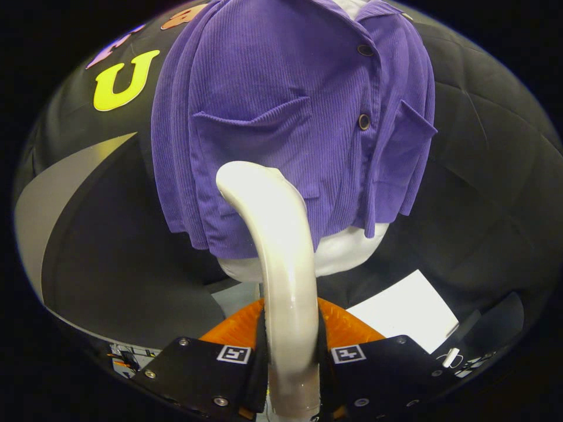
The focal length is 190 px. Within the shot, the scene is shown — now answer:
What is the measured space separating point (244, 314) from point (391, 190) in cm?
28.1

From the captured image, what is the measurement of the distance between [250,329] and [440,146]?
77.8 cm

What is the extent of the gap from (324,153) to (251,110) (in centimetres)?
9.4

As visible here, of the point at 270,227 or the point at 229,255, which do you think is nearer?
the point at 270,227

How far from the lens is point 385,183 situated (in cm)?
25.5

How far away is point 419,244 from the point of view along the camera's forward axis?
64.1 cm

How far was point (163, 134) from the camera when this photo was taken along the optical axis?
0.180 metres

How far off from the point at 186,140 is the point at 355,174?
0.199 meters

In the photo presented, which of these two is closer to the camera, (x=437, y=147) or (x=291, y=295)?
(x=291, y=295)

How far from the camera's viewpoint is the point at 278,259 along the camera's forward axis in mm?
105

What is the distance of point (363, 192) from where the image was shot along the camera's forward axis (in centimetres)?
24.0

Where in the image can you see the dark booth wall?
(497,176)

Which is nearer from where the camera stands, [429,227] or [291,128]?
[291,128]

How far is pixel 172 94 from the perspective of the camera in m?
0.139

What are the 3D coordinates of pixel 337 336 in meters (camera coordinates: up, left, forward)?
(-0.076, -0.029, 0.077)

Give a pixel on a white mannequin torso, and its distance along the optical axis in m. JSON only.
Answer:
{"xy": [348, 249], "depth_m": 0.311}

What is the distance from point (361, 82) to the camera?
15.7cm

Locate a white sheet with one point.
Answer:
[409,310]

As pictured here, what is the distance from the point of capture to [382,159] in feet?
0.721

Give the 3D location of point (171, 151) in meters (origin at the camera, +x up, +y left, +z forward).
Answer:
(0.083, 0.132, 0.193)

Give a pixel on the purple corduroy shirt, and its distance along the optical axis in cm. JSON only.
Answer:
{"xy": [286, 117], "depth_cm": 17.1}
